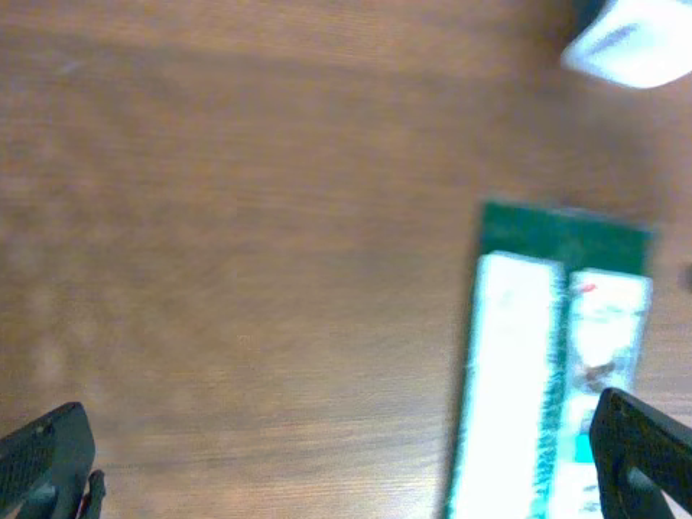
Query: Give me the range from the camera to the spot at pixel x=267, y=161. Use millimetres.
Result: 308 mm
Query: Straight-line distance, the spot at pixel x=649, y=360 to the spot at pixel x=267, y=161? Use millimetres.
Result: 323 mm
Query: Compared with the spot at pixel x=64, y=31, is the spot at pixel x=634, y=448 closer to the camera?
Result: yes
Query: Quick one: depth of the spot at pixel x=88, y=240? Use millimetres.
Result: 281 mm
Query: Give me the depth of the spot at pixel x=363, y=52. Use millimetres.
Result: 327 mm
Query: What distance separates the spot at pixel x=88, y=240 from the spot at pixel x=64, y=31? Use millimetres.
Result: 132 mm
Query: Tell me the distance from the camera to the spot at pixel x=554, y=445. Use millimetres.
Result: 343 mm
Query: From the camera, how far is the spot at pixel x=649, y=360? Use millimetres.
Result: 365 mm
